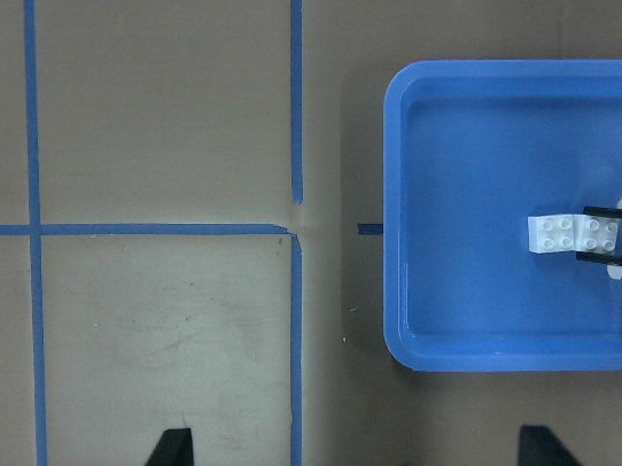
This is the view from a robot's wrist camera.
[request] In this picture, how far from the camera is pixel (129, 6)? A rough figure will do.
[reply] Approx. 48 centimetres.
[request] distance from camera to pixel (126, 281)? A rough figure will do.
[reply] Approx. 50 centimetres.
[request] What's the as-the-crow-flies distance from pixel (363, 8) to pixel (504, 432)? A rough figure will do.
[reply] Approx. 41 centimetres.
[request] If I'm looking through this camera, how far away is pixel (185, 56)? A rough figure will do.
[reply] Approx. 48 centimetres.
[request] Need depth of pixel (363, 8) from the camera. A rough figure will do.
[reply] Approx. 48 centimetres.
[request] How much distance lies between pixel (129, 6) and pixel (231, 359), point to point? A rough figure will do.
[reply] Approx. 34 centimetres.
